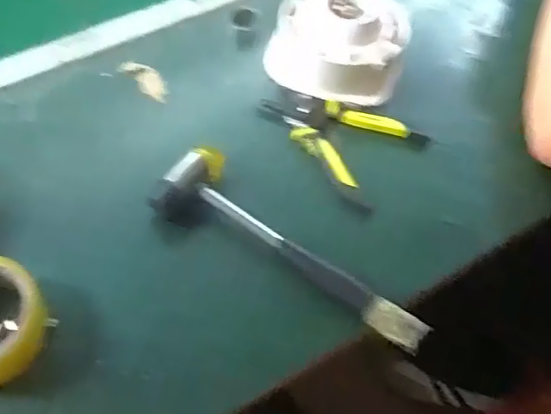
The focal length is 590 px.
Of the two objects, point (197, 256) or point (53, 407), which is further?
point (197, 256)

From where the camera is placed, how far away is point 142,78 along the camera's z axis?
24.36 inches

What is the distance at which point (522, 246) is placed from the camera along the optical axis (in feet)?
2.518

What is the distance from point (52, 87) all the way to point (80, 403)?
334 mm

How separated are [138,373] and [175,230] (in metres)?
0.124

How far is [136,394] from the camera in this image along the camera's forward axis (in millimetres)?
470

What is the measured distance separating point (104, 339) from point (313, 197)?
0.225 metres

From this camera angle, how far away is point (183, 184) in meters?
0.517

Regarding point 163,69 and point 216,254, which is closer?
point 216,254

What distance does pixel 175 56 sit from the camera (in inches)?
25.21

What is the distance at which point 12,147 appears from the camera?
562mm

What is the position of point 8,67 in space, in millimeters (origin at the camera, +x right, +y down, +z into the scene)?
(-291, -152, 611)

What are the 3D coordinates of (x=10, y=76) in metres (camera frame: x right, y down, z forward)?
(-0.291, -0.143, 0.615)

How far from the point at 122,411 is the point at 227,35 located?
409 mm

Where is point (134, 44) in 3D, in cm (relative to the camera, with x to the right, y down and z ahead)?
(-15.8, -18.2, 63.9)

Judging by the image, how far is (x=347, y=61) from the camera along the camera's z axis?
0.587 metres

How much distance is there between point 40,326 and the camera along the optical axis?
17.21 inches

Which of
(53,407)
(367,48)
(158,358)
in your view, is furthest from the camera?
(367,48)

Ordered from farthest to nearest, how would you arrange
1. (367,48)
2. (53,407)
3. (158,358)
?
(367,48) → (158,358) → (53,407)

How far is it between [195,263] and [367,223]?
16.1 centimetres

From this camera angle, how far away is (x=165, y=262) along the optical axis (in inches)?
19.82

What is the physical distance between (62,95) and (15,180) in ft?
0.366
